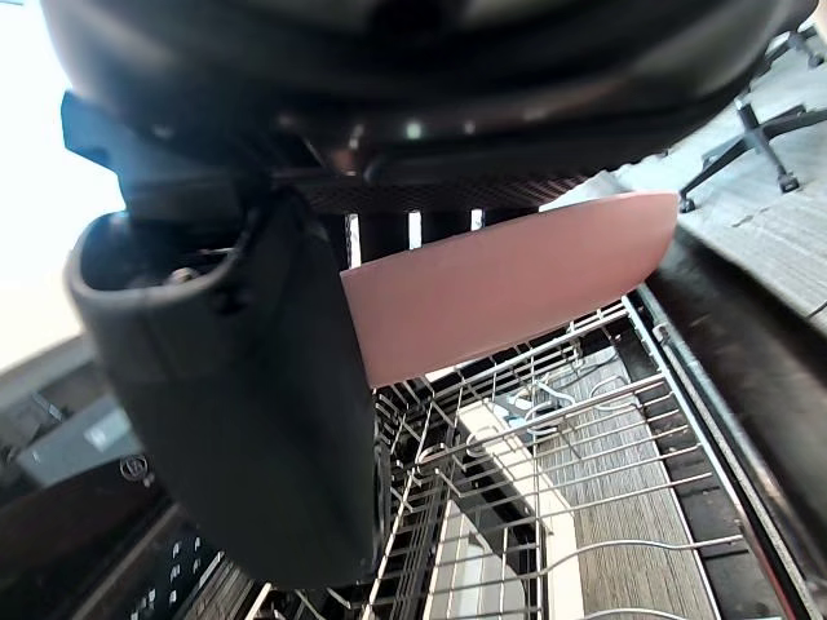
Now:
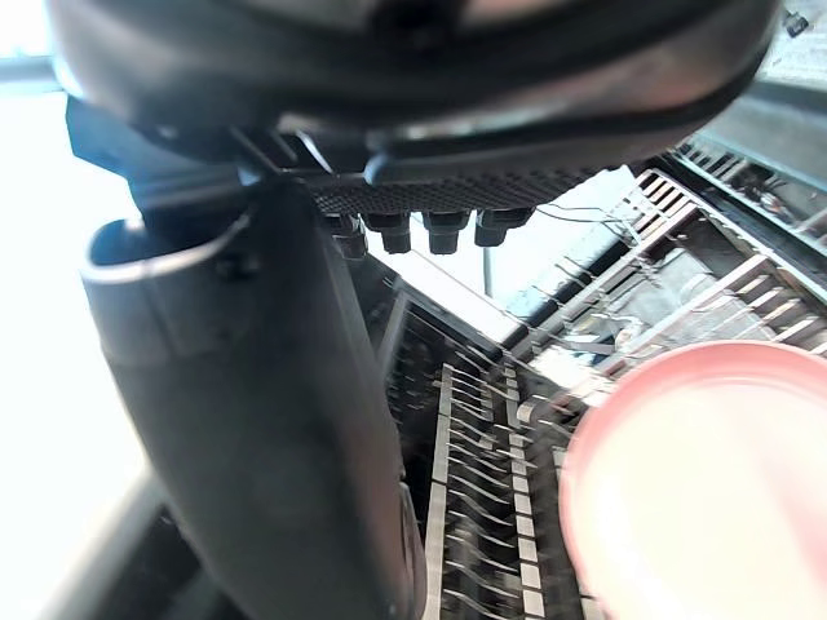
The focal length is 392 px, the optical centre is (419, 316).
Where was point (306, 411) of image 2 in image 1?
on the gripper
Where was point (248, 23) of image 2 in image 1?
on the gripper
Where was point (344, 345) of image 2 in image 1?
on the gripper
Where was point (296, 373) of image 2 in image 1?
on the gripper
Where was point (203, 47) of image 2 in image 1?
on the gripper
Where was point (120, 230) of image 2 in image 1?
on the gripper
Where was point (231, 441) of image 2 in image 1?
on the gripper
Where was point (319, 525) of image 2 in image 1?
on the gripper
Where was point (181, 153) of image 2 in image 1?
on the gripper
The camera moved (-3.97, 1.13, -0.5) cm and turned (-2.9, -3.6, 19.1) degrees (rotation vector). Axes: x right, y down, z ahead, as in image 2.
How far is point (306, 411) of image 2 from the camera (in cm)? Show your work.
Same point in image 1: it moves with the camera, so can't triangulate
Depth by eye ≈ 6.0 cm
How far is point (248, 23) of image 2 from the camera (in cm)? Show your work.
Same point in image 1: it moves with the camera, so can't triangulate
Depth by eye ≈ 4.1 cm
